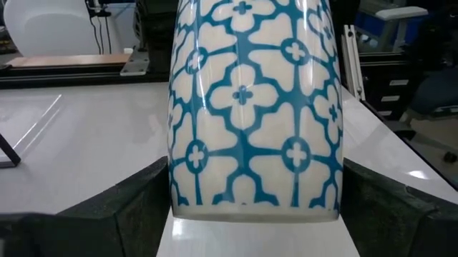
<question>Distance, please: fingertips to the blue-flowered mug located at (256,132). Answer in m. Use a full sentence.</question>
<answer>Measured from the fingertips, the blue-flowered mug is 0.039 m away.</answer>
